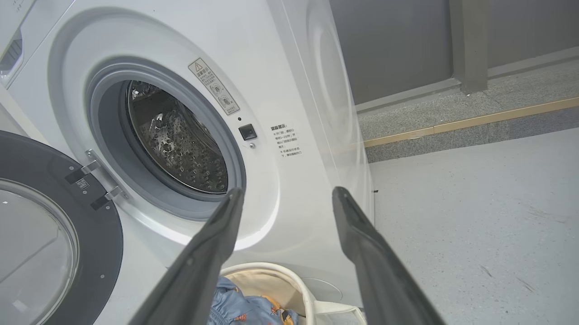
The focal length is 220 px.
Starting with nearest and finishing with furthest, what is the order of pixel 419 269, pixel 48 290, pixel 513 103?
pixel 48 290, pixel 419 269, pixel 513 103

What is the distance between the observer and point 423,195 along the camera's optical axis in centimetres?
73.5

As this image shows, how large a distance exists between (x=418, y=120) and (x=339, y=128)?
0.687 m

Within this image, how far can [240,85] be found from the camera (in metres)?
0.275

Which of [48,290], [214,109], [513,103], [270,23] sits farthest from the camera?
[513,103]

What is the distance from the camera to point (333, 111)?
0.398 meters

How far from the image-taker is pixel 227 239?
0.270ft

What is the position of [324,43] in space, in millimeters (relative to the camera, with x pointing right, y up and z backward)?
(71, 224, -418)

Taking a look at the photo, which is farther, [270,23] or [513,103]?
[513,103]

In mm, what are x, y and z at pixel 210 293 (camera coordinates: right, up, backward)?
(-24, -41, -69)

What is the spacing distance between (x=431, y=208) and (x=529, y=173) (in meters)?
0.326

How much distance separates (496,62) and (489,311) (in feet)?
3.327

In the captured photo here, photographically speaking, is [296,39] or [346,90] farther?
[346,90]

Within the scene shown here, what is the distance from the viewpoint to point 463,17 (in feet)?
2.712

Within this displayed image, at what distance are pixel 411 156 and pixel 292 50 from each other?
0.852 metres

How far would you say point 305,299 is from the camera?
14.17 inches

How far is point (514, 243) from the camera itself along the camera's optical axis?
1.687 ft

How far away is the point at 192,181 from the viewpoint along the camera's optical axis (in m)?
0.584

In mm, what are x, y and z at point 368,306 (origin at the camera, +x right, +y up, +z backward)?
(25, -44, -66)

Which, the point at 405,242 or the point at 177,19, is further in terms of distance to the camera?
the point at 405,242

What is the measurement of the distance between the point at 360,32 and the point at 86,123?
106.9cm

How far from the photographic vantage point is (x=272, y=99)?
274 mm

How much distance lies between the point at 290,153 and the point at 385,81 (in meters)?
1.002
